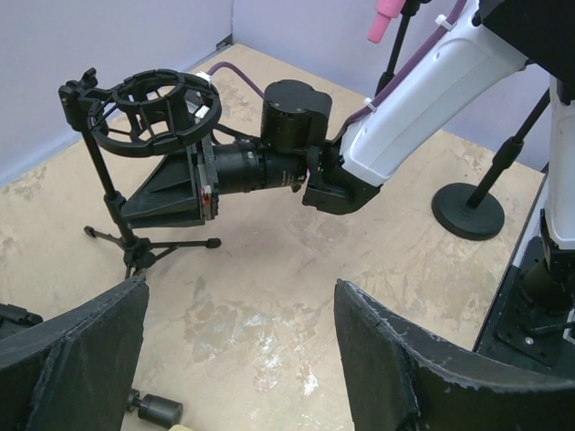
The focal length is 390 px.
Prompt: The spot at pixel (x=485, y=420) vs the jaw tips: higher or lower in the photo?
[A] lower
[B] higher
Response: [A] lower

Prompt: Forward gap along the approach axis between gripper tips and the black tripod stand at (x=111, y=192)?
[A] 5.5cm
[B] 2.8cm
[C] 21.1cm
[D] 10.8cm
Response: [C] 21.1cm

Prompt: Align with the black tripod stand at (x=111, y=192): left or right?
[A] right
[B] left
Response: [B] left

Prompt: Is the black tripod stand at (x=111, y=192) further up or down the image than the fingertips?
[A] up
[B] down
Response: [A] up

